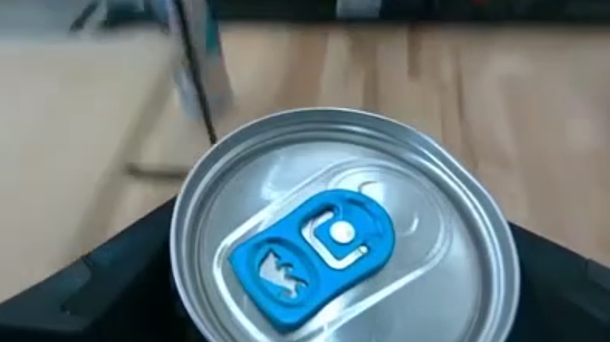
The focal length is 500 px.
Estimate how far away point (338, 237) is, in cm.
7.5
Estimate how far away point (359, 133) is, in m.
0.088
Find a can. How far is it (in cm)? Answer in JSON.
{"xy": [386, 335], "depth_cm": 6.8}
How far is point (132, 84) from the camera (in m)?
0.307
